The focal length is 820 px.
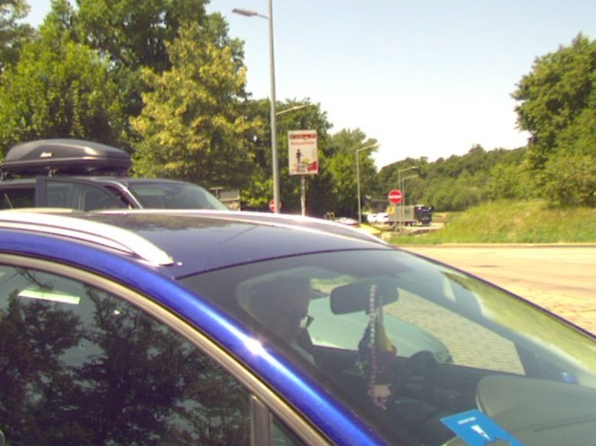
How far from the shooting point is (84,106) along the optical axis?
34.8 m

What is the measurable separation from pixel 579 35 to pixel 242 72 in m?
33.3

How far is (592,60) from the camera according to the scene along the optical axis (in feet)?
166

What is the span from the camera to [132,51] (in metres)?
69.9

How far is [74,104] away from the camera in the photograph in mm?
33357

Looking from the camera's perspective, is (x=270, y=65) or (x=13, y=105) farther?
(x=13, y=105)

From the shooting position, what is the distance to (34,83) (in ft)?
111

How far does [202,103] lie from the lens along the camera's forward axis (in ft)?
79.7

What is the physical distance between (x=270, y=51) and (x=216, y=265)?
25.5 m

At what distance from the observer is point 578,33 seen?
51606 mm

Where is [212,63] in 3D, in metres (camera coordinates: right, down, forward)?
(-2.66, -4.75, 24.82)

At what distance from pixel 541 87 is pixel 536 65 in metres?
4.42

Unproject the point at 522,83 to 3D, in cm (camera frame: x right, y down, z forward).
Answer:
(1320, -827, 5269)

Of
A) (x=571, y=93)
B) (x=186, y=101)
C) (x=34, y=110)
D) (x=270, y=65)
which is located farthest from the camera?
(x=571, y=93)

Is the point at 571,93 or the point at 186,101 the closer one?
the point at 186,101

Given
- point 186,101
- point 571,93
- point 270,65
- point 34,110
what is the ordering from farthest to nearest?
point 571,93
point 34,110
point 270,65
point 186,101

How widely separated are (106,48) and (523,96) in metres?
35.7

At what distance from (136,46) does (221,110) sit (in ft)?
155

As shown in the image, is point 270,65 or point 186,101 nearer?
point 186,101

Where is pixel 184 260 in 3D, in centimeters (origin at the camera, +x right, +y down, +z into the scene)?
(-35, 11, 246)

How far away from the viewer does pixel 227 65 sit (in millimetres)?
24560

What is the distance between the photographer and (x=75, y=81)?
114ft

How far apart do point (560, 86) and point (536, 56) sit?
643 centimetres
